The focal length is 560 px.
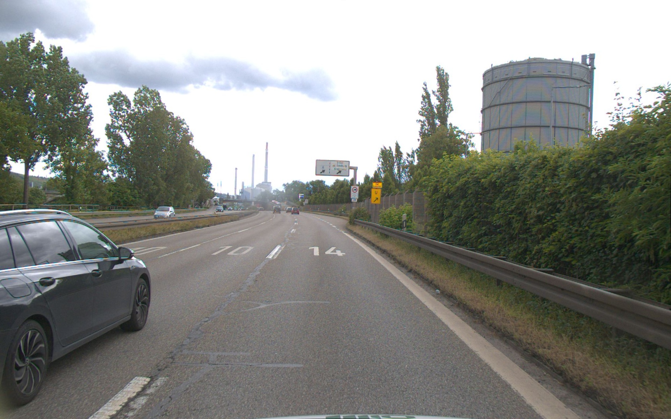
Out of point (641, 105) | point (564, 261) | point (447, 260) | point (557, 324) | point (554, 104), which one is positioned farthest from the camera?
point (554, 104)

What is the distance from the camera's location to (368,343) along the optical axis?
648cm

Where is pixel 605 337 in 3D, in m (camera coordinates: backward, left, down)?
(-5.96, -2.79, 1.32)

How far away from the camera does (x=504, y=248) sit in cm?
1129

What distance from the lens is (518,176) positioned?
34.5 feet

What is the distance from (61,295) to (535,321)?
202 inches

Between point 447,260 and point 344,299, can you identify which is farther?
point 447,260

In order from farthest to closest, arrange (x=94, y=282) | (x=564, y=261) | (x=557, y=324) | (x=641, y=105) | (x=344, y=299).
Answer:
(x=344, y=299) → (x=564, y=261) → (x=641, y=105) → (x=557, y=324) → (x=94, y=282)

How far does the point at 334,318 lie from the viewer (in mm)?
7796

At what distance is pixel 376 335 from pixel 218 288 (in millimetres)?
4739

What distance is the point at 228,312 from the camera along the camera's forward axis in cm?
824

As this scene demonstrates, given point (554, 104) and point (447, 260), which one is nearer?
point (447, 260)

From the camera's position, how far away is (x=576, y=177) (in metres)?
8.05

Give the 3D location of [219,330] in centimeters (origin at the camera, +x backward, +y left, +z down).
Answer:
(-719, 155, 151)

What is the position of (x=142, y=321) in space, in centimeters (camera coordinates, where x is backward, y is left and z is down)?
(-759, 267, 148)

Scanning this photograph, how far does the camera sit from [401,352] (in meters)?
6.08

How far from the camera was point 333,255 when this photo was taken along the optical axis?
17.7 m

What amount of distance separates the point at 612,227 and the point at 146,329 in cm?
560

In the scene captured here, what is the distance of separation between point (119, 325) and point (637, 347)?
5335mm

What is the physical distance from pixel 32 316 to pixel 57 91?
64604mm

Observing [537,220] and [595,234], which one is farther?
[537,220]

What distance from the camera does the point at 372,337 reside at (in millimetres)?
6700

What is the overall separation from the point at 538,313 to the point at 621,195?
2.05 metres
